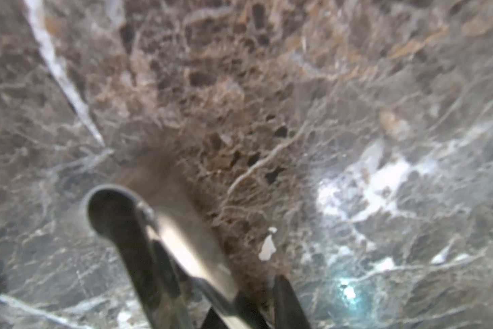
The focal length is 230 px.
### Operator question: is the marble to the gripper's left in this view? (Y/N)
N

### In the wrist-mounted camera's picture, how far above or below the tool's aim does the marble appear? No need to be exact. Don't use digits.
up by seven centimetres

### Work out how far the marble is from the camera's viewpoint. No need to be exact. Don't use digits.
seven centimetres

